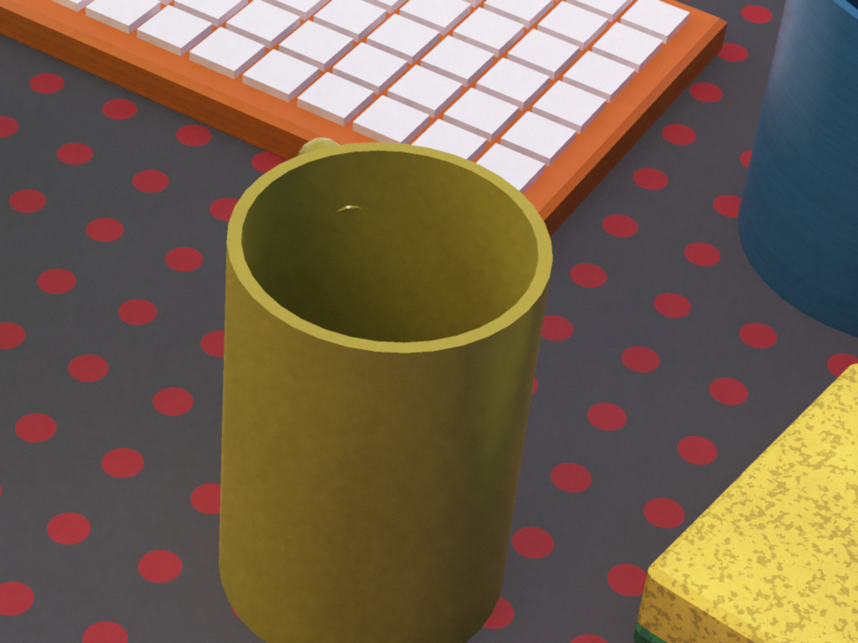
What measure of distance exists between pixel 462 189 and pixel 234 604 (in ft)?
0.366

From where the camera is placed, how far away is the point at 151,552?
0.520m

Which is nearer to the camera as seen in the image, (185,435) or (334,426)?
(334,426)

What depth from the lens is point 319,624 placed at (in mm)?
489

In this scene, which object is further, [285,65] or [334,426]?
[285,65]

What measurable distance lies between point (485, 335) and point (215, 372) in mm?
147

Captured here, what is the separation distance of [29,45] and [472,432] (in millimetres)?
269

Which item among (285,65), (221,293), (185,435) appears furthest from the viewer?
(285,65)

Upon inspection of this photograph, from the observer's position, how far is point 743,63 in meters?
0.692

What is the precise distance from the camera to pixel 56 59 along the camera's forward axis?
2.179ft

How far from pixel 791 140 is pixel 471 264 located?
0.131 m

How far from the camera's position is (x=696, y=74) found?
0.680 metres

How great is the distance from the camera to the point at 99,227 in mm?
608

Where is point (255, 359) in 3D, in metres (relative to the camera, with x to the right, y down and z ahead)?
(-0.036, 0.008, 0.450)

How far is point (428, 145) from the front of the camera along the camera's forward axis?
0.619 meters

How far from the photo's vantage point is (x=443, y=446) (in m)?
0.453

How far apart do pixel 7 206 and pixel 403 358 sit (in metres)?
0.214

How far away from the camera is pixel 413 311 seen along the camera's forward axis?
0.510 meters

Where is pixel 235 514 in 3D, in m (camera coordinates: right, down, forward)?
(-0.043, 0.043, 0.489)

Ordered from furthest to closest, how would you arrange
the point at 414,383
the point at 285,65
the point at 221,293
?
the point at 285,65, the point at 221,293, the point at 414,383

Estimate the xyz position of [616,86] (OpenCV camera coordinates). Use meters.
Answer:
(0.055, -0.070, 0.648)

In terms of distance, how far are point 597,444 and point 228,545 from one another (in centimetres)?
10.9
